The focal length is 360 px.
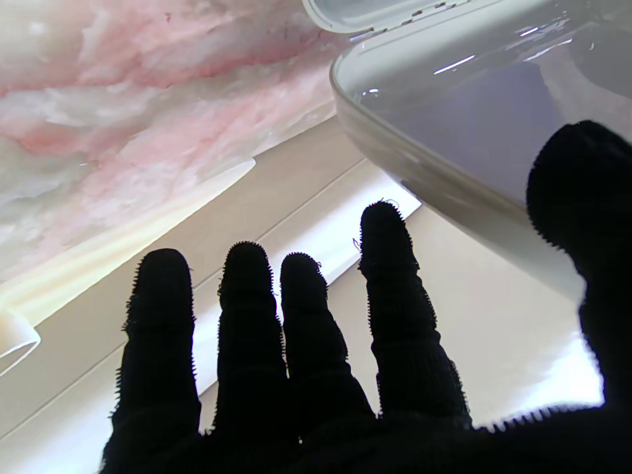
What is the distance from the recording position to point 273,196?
37.1 centimetres

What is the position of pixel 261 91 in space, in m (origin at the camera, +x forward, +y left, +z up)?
(0.287, 0.043, 0.116)

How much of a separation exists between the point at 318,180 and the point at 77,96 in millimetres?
229

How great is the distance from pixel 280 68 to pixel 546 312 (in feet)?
1.181

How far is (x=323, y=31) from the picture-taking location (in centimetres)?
26.5

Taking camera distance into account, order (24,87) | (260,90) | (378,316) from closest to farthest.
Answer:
(378,316), (24,87), (260,90)

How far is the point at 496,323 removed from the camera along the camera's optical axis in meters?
0.365

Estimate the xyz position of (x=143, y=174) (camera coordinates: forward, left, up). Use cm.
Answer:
(29.6, 14.1, 5.1)

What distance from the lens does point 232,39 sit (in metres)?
0.221

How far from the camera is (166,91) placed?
0.229 meters

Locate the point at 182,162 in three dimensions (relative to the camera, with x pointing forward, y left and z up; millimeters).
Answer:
(314, 115, 64)

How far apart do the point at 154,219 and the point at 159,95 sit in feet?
0.520

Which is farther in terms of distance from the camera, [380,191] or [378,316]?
[380,191]

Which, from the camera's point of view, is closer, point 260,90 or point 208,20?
point 208,20

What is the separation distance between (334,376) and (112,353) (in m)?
0.262

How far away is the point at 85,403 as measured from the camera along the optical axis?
27.4 cm

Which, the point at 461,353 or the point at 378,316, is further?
the point at 461,353

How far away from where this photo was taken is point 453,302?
14.40 inches

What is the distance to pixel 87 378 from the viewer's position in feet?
0.927

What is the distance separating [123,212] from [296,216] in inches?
6.28

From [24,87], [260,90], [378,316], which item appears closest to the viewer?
[378,316]

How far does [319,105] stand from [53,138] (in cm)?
23.4

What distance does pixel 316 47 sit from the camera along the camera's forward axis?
27.6 centimetres
